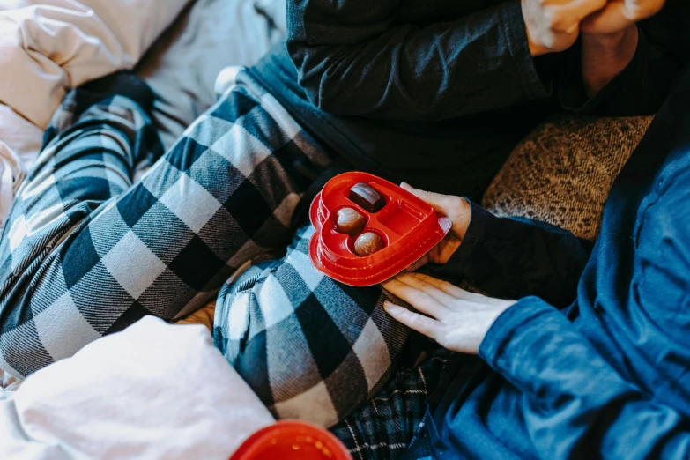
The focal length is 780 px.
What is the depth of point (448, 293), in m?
0.930
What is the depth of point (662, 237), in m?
0.844
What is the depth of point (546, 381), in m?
0.795
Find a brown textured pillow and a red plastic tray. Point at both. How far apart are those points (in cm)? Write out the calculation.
Brown textured pillow: at (565, 171), depth ≈ 103.3 cm
Red plastic tray: at (389, 223), depth ≈ 94.9 cm
Gap in the image plane ≈ 24.9 cm
Depth gap = 103.3 − 94.9 = 8.4 cm
Straight-line distance = √(gap in the image plane² + depth gap²) = √(24.9² + 8.4²) = 26.3 cm
